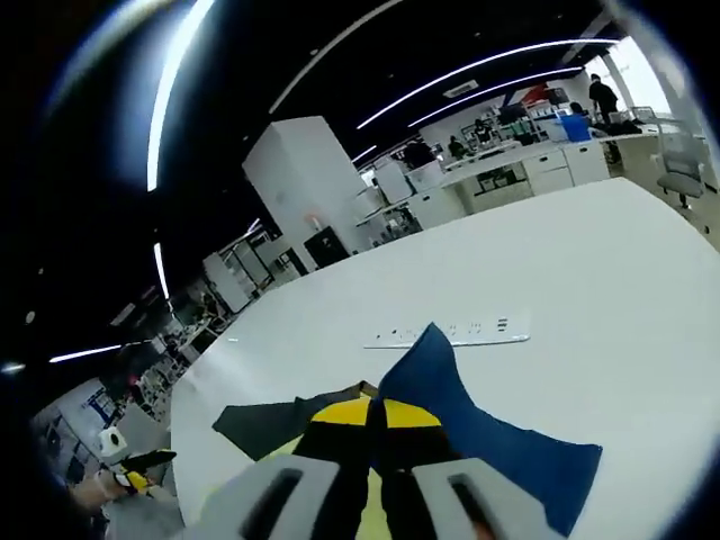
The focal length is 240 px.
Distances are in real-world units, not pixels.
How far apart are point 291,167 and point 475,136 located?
4388 millimetres

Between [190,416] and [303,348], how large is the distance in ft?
1.767

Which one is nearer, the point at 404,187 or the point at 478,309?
the point at 478,309

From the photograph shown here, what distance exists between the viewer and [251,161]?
8.923ft

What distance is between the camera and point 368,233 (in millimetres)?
2954

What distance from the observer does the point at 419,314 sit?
0.445 meters

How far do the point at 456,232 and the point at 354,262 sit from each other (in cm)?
50.4

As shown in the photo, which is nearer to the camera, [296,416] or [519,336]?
[519,336]

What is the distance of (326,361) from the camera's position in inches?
18.47

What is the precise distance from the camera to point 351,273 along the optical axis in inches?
37.08

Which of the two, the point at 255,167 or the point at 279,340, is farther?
the point at 255,167

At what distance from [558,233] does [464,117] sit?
6.347 m

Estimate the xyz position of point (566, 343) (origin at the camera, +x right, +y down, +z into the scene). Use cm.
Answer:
(22.9, 6.5, 20.7)

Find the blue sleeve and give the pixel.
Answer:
(471, 433)

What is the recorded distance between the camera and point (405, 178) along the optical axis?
210.7 centimetres

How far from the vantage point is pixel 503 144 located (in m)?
3.754

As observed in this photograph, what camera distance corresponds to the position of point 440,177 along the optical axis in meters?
2.060

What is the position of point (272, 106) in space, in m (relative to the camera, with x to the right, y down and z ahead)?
(-1.249, -2.269, 2.102)
